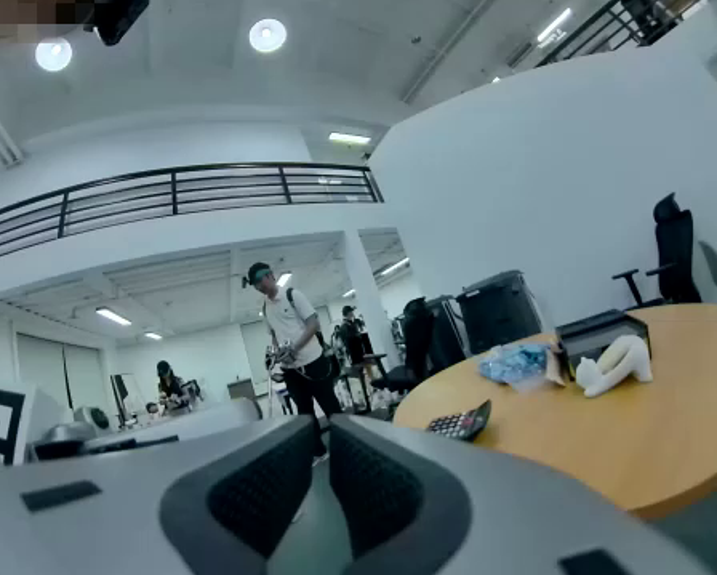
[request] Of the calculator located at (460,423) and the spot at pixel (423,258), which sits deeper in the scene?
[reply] The spot at pixel (423,258).
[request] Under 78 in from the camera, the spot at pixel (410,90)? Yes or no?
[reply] No.
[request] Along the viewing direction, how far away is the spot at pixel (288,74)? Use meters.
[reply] 3.320 m.
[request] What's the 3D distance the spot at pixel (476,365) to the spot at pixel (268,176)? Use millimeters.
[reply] 3256 mm.
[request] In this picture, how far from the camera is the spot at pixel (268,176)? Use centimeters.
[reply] 301.1 cm.
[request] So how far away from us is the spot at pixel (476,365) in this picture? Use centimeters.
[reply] 89.9 cm.
